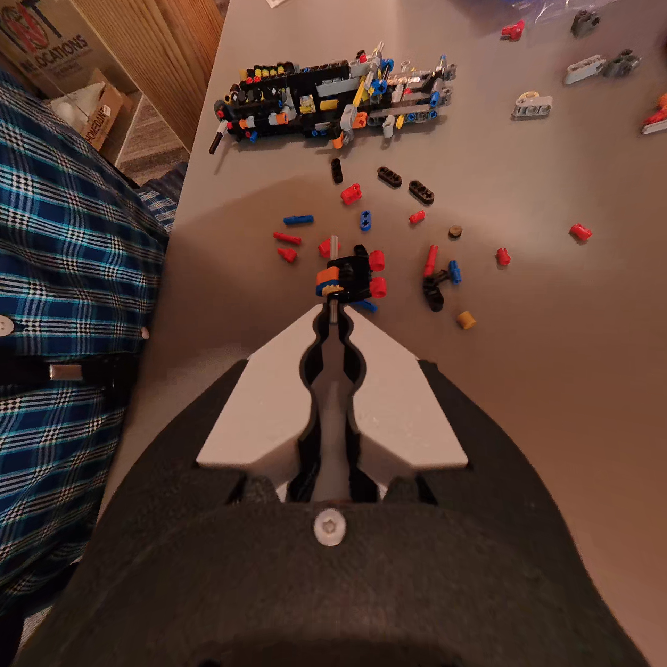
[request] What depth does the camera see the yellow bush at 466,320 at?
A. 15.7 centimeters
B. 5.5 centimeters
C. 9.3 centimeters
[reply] A
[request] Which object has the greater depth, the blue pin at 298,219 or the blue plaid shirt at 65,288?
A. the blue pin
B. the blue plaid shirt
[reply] A
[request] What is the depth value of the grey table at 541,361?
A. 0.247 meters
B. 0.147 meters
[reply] B
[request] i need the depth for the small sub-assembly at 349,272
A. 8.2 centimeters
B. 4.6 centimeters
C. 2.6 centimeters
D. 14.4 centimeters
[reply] D
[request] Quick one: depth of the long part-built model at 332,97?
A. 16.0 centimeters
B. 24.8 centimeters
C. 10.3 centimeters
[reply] B
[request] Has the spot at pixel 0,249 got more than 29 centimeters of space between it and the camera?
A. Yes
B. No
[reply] B
